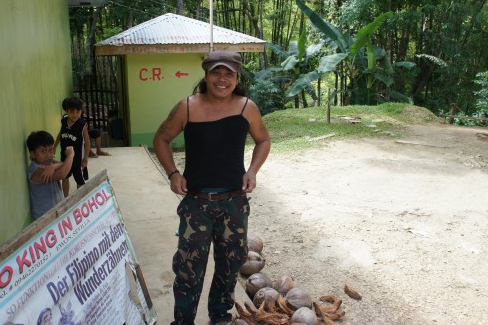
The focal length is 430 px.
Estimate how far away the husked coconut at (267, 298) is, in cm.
303.5
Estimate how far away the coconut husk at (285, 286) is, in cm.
326.7
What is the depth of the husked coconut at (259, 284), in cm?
326.7
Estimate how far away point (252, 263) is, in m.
3.684
